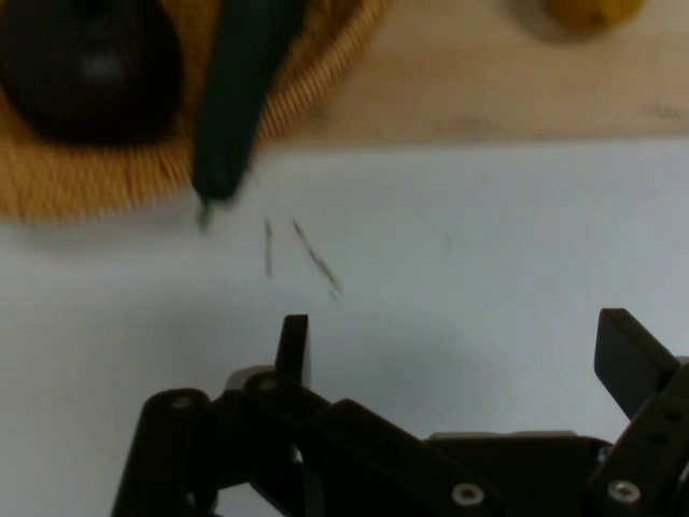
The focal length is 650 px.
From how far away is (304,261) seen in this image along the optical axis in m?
0.311

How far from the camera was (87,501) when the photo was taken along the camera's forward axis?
0.305 m

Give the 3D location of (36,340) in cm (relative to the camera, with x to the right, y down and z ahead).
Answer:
(-15.1, 4.1, 32.2)

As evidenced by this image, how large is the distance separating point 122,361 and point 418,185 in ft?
0.541

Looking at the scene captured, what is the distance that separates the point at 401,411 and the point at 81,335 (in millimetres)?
159

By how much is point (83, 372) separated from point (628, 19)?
12.04 inches

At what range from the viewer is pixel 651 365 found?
150 millimetres

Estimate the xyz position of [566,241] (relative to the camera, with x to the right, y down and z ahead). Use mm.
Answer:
(100, -7, 296)

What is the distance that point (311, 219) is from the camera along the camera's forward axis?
31.4cm

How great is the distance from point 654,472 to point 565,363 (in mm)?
195

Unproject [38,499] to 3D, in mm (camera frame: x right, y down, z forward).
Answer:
(-144, 113, 308)

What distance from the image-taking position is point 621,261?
0.292 metres

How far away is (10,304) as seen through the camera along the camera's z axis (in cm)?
32.7

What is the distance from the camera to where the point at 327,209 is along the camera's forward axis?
1.030 feet

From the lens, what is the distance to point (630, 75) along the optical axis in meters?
0.306

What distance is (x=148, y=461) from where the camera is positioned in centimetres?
11.1

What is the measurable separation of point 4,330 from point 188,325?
94 mm

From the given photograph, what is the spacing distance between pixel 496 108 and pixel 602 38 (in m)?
0.059
